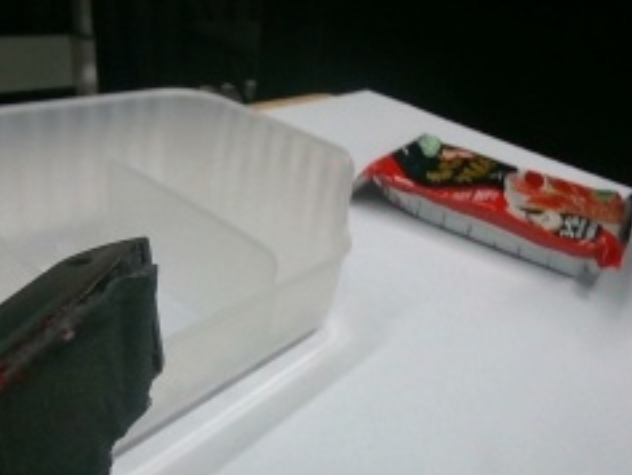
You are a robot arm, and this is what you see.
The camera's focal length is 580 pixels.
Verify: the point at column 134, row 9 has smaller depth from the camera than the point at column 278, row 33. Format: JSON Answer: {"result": false}
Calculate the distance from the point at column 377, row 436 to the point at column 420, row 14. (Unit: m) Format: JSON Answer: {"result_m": 1.169}
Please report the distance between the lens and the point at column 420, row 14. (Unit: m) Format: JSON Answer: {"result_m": 1.252}
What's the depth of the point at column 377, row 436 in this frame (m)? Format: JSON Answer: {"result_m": 0.255}
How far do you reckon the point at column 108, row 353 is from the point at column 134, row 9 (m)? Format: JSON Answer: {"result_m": 2.491}
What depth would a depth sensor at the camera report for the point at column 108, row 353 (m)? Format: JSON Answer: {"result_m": 0.077}
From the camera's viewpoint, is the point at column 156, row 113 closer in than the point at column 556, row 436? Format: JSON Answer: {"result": false}
